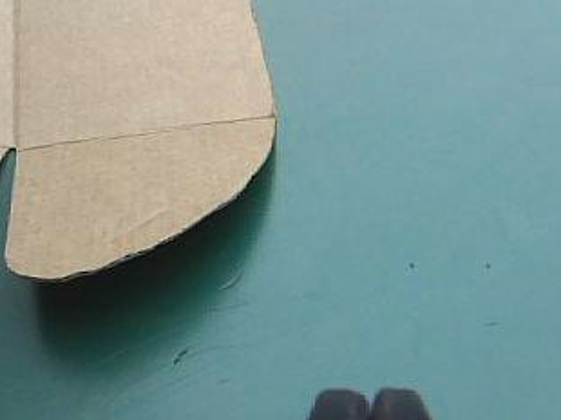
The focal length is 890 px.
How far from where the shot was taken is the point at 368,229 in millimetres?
310

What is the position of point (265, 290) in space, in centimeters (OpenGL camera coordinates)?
(-0.5, -2.7, -29.5)

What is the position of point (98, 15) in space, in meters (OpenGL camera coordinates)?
(-0.077, 0.083, -0.392)

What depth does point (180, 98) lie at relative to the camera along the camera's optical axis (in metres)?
0.352

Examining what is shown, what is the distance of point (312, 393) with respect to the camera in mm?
269

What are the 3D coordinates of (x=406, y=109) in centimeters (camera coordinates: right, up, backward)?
(4.9, 4.0, -34.9)

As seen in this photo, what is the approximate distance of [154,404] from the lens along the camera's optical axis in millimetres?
270

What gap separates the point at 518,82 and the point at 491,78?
0.011 meters

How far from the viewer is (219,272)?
30.1cm

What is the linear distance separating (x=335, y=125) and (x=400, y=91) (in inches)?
1.29

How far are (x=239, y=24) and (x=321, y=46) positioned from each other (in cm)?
3.5

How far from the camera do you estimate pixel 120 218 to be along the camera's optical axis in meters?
0.303

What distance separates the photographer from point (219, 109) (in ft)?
1.132

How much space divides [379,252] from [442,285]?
2.5cm

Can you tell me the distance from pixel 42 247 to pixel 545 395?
16.5cm

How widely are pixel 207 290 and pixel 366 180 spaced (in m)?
0.073

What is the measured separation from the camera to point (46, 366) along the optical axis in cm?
28.0

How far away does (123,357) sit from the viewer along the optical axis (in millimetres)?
281
